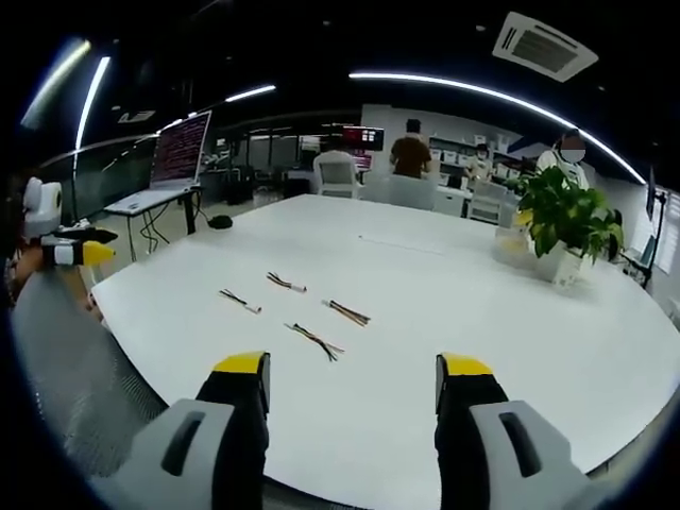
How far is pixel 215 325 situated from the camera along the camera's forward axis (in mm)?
270

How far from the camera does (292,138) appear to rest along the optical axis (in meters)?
4.74

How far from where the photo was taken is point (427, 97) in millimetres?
4069

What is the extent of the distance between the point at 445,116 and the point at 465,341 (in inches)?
229.06

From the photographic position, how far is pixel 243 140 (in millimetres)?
4597

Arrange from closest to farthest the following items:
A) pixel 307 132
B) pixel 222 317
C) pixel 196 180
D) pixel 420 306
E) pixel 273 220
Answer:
pixel 222 317, pixel 420 306, pixel 196 180, pixel 273 220, pixel 307 132

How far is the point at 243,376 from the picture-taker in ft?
0.25

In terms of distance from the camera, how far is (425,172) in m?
2.42

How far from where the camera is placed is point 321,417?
0.18m

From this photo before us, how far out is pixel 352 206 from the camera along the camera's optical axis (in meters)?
1.04

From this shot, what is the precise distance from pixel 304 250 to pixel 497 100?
5.45 m

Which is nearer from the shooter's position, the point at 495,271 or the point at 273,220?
the point at 495,271

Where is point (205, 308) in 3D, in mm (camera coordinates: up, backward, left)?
(-80, -299, 228)

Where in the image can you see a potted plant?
[553, 218]

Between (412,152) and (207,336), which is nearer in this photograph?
(207,336)

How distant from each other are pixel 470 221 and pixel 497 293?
74.2cm

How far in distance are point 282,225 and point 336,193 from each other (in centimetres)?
205.1

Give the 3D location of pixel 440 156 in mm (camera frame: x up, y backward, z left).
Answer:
(2418, -4623, -2180)
